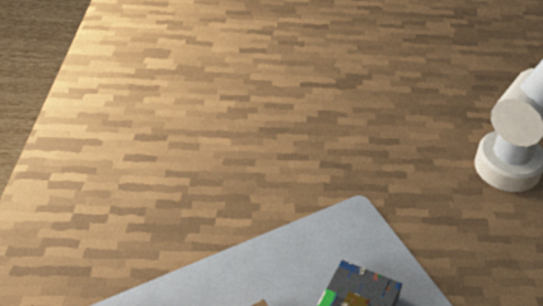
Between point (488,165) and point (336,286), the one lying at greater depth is point (488,165).
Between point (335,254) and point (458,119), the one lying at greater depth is point (458,119).
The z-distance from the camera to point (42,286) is 78.8 cm.
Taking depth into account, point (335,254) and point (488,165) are 24.6 cm apart.
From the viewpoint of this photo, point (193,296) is 77.0 cm away.
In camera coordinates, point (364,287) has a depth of 73.7 cm.
